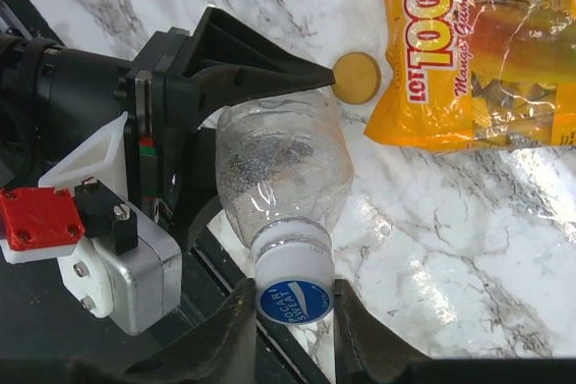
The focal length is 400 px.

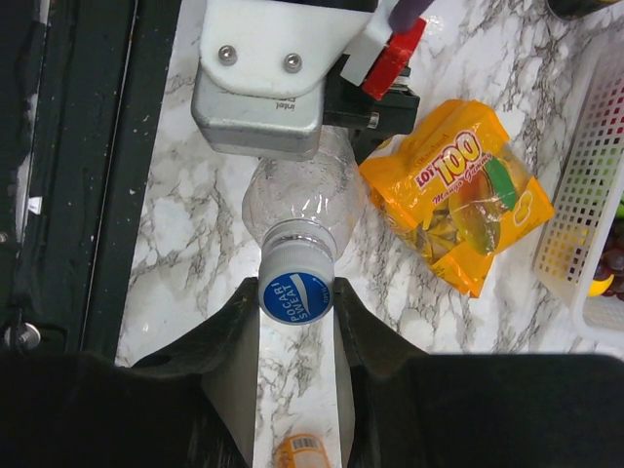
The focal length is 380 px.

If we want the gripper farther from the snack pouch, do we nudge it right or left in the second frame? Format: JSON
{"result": "left"}

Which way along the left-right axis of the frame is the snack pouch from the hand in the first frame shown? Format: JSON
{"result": "right"}

